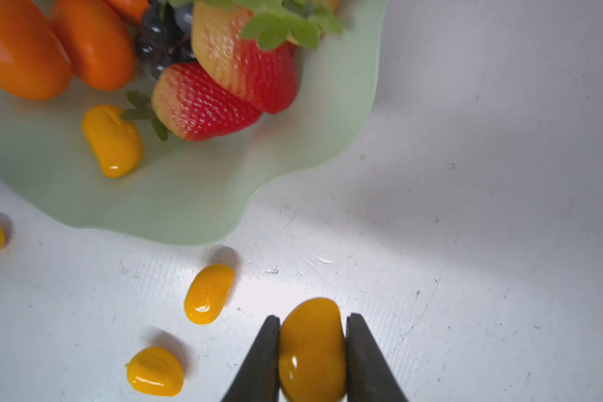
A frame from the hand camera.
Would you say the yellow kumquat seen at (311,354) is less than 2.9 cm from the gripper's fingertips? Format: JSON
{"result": true}
